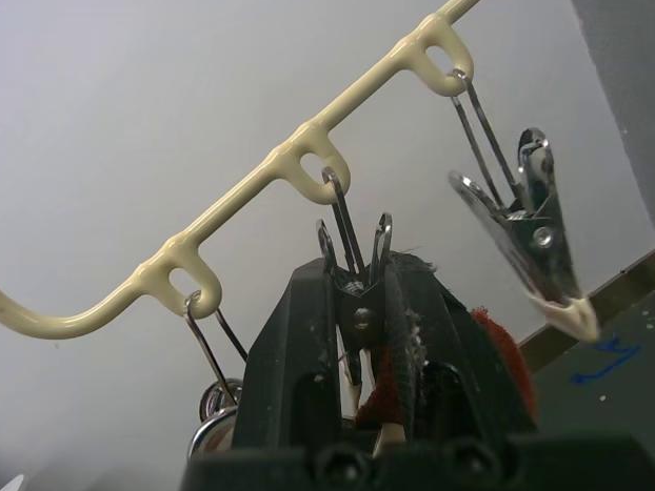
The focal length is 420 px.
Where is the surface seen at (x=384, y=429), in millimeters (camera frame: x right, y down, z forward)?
(12, 40, 89)

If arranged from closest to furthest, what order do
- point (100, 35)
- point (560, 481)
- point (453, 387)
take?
point (560, 481)
point (453, 387)
point (100, 35)

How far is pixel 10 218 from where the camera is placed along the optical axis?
2.347 ft

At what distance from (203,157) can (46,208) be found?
0.29 meters

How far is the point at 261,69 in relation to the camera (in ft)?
2.32

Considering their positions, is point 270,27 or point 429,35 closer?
point 429,35

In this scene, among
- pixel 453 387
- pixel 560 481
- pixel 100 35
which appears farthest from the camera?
pixel 100 35

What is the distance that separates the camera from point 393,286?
8.8 centimetres

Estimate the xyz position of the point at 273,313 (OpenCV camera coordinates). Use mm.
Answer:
(-11, 14, 83)

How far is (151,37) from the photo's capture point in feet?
2.20

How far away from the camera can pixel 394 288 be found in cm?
8.6

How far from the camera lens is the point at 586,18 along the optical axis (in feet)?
2.33

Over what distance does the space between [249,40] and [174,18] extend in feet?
0.40

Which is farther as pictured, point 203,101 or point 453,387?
point 203,101

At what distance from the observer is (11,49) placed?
64.6cm

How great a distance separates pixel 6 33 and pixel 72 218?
0.30 meters

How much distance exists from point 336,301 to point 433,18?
110 mm

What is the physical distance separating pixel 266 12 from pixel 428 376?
74.6 cm

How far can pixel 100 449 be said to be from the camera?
2.868ft

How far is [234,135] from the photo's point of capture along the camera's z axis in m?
0.73

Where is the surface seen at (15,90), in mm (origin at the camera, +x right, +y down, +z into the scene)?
(-510, -253, 665)

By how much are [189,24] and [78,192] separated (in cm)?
34.8

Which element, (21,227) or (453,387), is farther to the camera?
(21,227)
